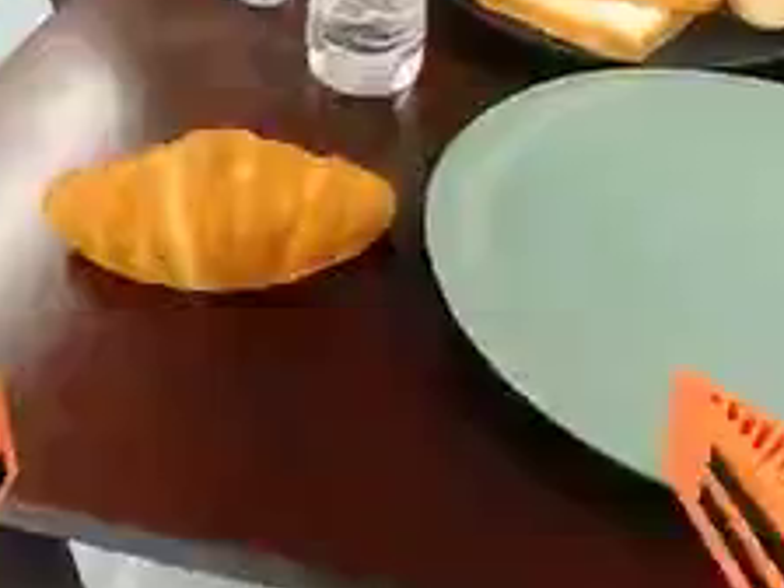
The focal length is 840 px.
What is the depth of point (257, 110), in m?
0.43
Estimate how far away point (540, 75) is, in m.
0.47
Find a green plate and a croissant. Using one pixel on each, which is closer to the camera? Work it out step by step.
Green plate: at (635, 229), depth: about 35.2 cm
Croissant: at (215, 211), depth: about 31.6 cm
Comparison: 31.6 < 35.2
Closer: croissant
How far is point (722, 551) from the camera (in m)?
0.16
